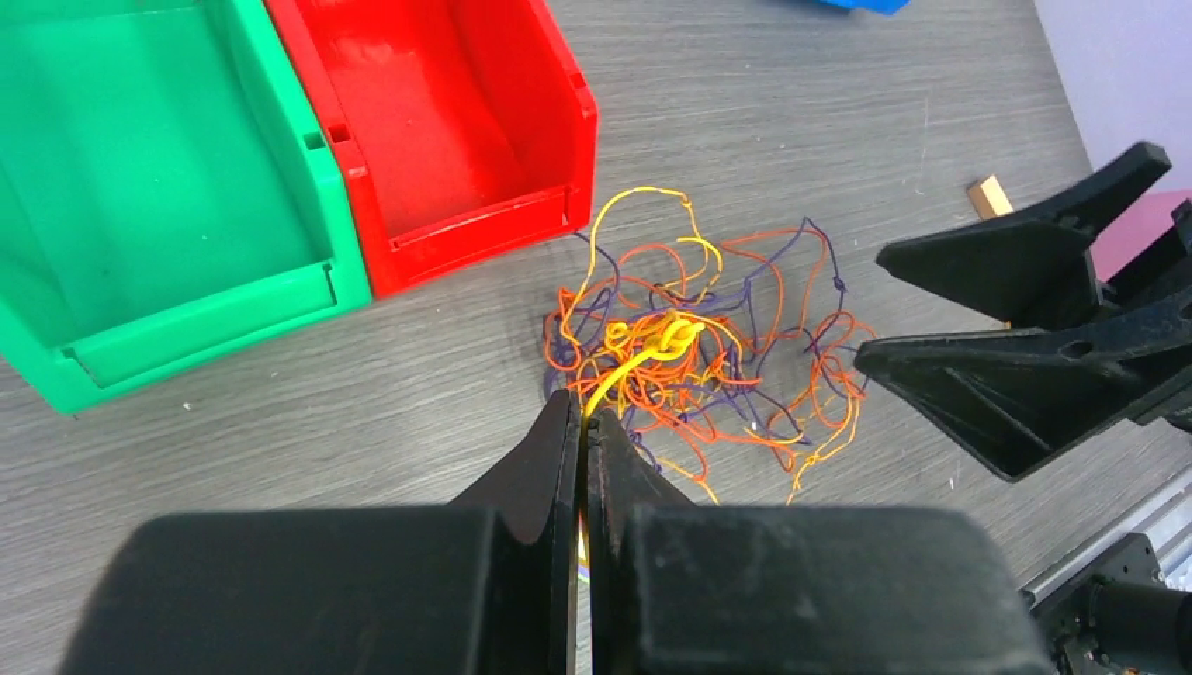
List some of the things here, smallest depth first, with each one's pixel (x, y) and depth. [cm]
1. green plastic bin: [173, 200], 27.4 cm
2. red plastic bin: [458, 132], 33.7 cm

